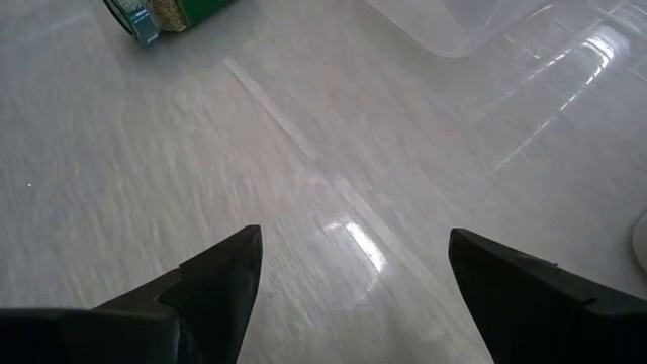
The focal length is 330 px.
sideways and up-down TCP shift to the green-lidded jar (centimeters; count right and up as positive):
(-13.1, 8.4)
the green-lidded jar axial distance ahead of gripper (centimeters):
14.8
